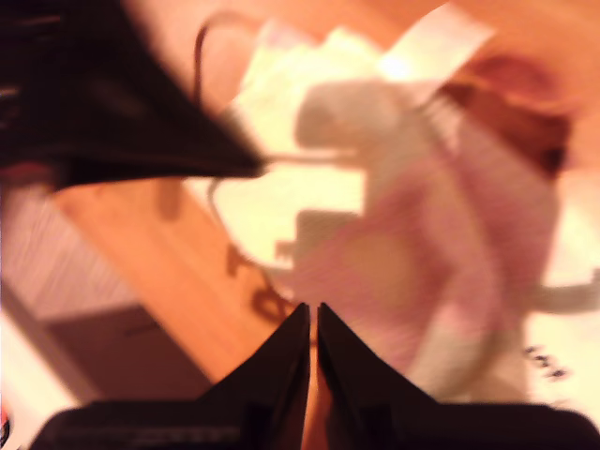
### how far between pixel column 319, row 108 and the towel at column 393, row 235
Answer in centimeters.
They're about 7.5 centimeters apart.

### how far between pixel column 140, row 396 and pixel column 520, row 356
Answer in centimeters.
They're about 23.5 centimeters apart.

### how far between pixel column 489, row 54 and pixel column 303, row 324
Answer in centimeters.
They're about 16.2 centimeters apart.

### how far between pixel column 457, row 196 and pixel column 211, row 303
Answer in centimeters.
They're about 15.7 centimeters apart.

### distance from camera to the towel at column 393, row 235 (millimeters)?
About 213 millimeters.

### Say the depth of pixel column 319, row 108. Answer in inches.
It's roughly 8.5 inches from the lens.

